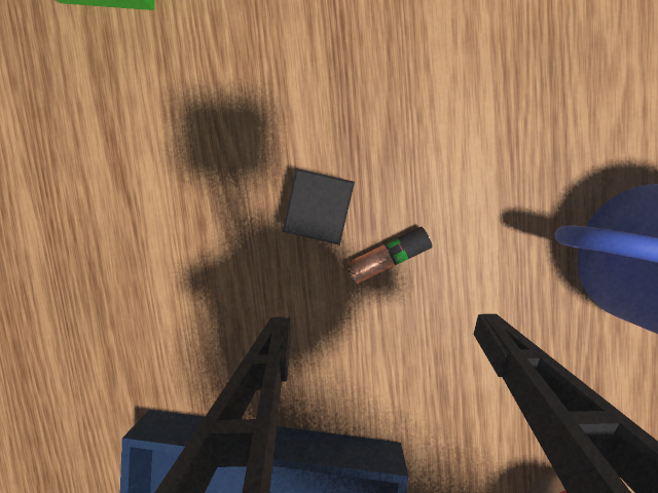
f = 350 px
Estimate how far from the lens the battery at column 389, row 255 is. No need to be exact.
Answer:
The depth is 21 cm.
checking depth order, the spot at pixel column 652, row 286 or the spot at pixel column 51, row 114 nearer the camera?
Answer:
The spot at pixel column 652, row 286 sits closer.
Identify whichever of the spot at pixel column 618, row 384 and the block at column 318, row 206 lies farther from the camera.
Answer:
The spot at pixel column 618, row 384 is farther.
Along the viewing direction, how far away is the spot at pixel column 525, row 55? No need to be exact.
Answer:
That's 20 cm.
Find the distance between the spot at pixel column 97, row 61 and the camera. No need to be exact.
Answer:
Close to 21 cm.
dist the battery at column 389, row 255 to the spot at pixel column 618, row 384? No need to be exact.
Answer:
Around 17 cm.
